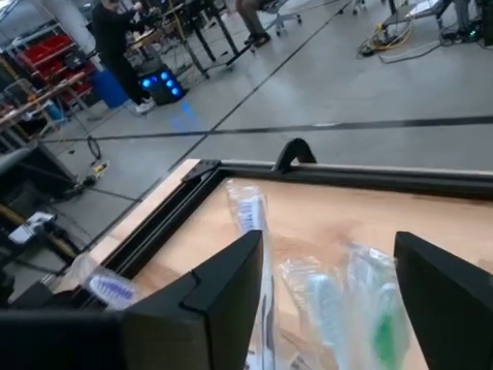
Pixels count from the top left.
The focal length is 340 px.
Q: Measured only along the gripper's pointing direction, how far away from the fingertips is the black rail @ (400, 176)?
A. 85.6 cm
B. 49.5 cm
C. 28.7 cm
A: C
Q: How far must the arm move sideways so the gripper is aligned with the black rail @ (400, 176)?
A. left by 11.4 cm
B. right by 11.4 cm
A: B
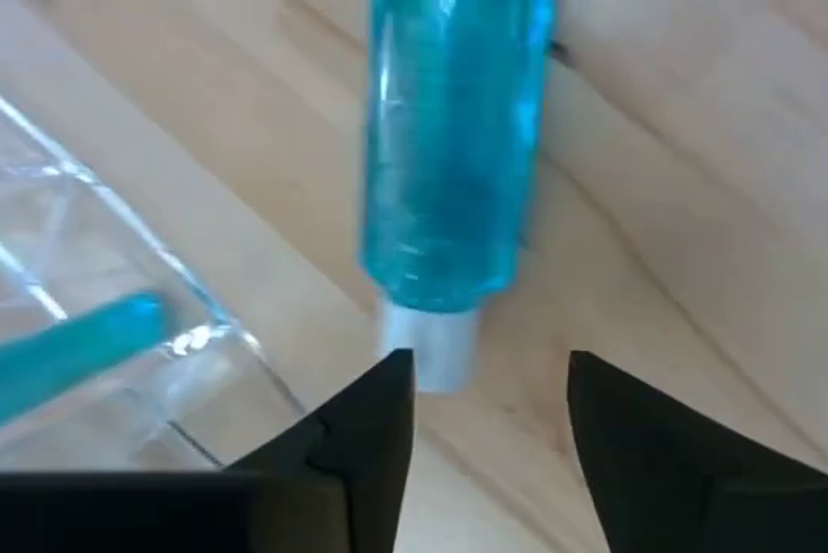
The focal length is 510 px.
Q: How far must the arm move sideways so the gripper is aligned with the translucent blue tube @ (454, 165) in cm?
A: Left by 0.8 cm.
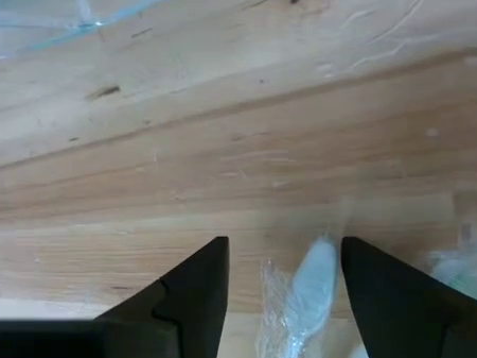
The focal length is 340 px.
Q: How far must the arm move sideways so the gripper is aligned with the wrapped green toothbrushes @ (469, 278)?
A. right by 5.1 cm
B. left by 5.1 cm
A: A
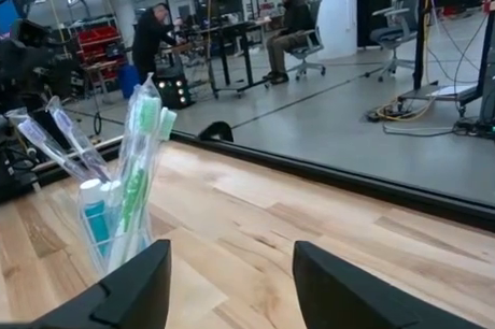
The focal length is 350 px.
Q: How far must the arm move sideways so the gripper is aligned with the cup @ (114, 230)?
A. left by 9.4 cm
B. right by 9.4 cm
A: A
